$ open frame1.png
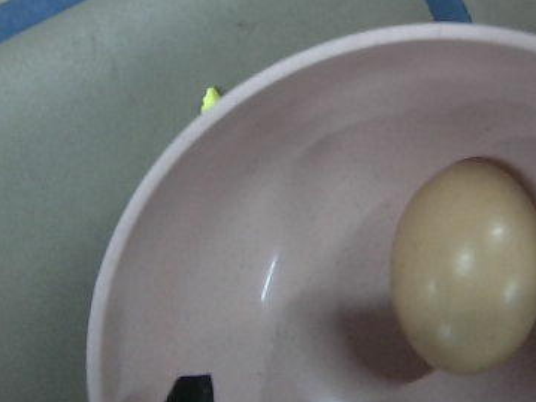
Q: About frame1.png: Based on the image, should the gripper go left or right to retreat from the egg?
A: left
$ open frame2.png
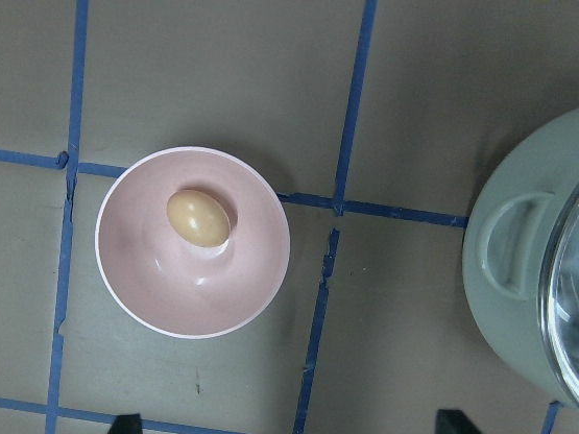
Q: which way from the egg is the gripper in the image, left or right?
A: right
